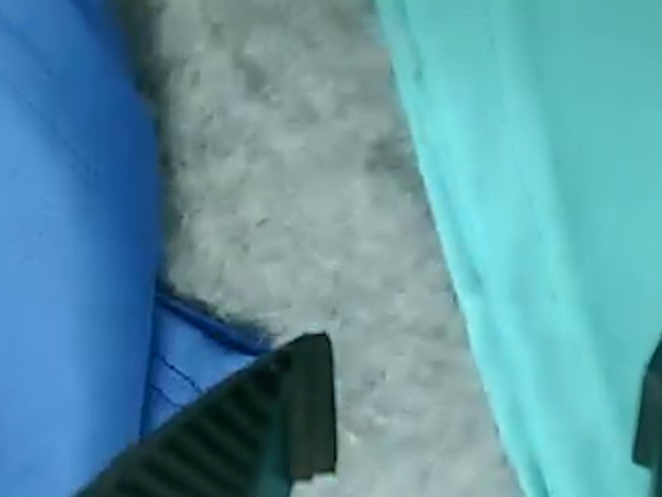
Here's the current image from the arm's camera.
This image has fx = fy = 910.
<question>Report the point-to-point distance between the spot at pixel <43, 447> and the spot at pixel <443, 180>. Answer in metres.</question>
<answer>0.087</answer>
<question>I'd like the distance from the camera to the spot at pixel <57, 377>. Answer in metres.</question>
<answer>0.164</answer>
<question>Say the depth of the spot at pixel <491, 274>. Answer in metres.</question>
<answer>0.174</answer>
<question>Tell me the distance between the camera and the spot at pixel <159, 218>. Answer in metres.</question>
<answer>0.183</answer>
